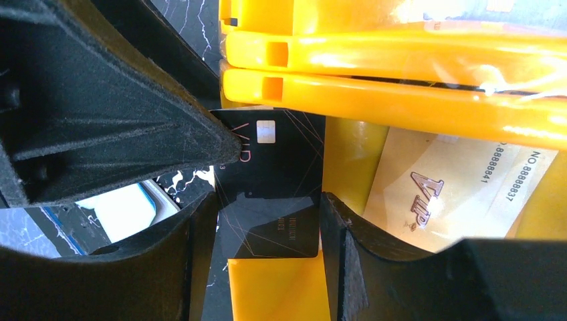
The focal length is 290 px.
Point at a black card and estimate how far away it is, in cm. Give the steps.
Location: (268, 185)
Opposite edges: (216, 184), (321, 182)
Size in pixels = √((321 - 216)² + (184 - 182)²) = 105 px
True size ≈ 5.0 cm
Distance = focal length · true size / size in pixels = 290 · 5.0 / 105 = 13.8 cm
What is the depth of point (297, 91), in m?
0.078
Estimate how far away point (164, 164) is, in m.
0.119
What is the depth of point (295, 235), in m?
0.151
